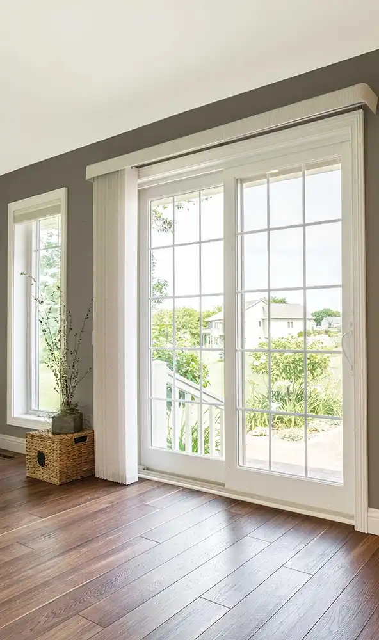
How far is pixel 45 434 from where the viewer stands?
3.87 metres

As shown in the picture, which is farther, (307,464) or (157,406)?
(157,406)

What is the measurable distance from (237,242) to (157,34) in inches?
50.6

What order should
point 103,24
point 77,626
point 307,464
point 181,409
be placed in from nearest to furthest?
point 77,626, point 103,24, point 307,464, point 181,409

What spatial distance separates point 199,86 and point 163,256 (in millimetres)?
1204

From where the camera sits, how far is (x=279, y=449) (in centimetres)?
316

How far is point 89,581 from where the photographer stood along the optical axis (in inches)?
87.7

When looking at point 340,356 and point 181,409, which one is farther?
point 181,409

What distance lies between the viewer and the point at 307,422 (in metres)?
3.05

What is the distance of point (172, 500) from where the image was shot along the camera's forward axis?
10.7 feet

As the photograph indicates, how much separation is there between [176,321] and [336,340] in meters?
1.26

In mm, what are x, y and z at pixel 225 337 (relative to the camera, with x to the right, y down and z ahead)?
(237, 116, 3371)

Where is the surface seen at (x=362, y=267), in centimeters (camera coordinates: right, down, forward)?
(92, -28, 274)

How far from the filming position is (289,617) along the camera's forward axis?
6.34 ft

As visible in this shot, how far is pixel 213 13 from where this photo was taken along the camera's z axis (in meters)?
2.46

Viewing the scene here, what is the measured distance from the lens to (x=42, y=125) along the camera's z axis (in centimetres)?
381

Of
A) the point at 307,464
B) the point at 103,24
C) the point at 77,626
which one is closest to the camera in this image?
the point at 77,626

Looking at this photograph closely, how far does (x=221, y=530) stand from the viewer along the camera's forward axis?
2.76 m

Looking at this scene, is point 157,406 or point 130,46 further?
point 157,406

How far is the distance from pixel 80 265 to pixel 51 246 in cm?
67

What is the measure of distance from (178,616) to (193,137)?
2684 millimetres

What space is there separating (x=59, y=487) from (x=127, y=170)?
2311 millimetres

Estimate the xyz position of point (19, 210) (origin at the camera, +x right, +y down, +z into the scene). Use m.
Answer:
(-1.58, -1.02, 4.78)
